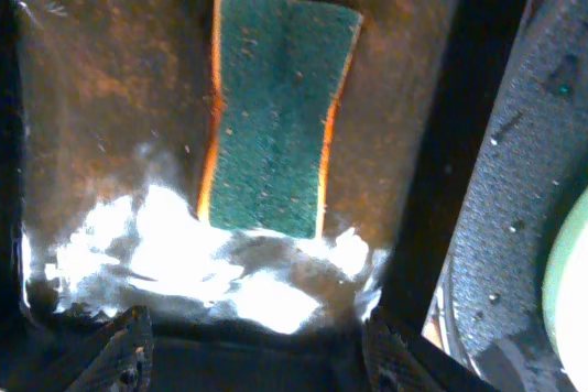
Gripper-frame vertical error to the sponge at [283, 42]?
Up 0.066 metres.

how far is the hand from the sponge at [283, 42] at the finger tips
0.093 metres.

